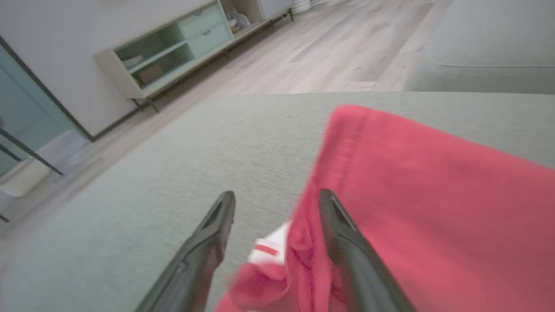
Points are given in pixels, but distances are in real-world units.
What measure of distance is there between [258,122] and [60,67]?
205.9 centimetres

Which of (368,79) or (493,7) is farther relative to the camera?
(368,79)

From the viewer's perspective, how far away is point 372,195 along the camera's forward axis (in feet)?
0.36

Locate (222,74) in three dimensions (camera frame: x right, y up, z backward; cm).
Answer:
(-46.1, 68.2, -201.7)

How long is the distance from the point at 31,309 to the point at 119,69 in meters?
1.91

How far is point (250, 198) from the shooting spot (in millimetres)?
201

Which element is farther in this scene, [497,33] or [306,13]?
[306,13]

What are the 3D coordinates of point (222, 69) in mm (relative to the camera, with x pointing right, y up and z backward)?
(-493, 780, -2160)

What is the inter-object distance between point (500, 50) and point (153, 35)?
2.19m

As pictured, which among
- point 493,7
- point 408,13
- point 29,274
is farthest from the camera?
point 408,13

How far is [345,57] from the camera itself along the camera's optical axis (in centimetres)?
142.5

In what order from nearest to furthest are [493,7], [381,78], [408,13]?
[493,7], [381,78], [408,13]

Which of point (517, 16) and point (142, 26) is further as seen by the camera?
point (142, 26)

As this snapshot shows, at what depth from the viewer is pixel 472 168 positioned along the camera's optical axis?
0.307 ft

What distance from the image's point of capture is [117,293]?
173 mm

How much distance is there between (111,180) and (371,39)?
164.4 cm

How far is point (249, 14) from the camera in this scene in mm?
2464

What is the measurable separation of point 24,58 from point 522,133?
2.31 m

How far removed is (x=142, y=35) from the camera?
1.77 metres

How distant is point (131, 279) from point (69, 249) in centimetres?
13.5

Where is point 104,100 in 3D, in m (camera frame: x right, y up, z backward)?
(-1.397, 0.452, -1.864)

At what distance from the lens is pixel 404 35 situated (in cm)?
140.0

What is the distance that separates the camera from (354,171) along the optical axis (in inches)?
4.60
